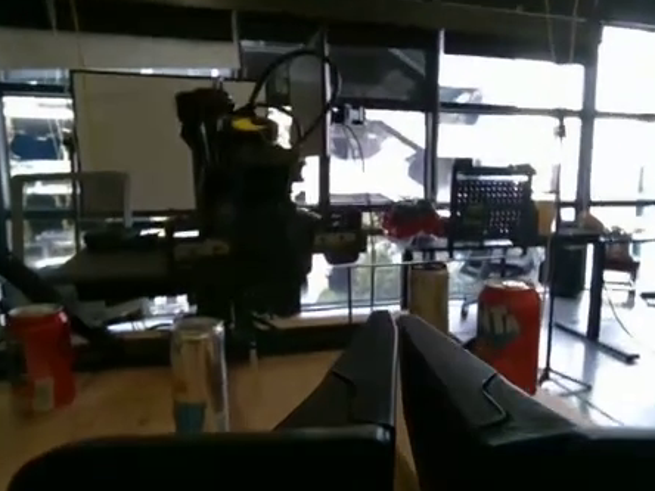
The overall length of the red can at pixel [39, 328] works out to 0.124 m.
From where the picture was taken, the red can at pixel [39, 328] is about 0.544 m away.
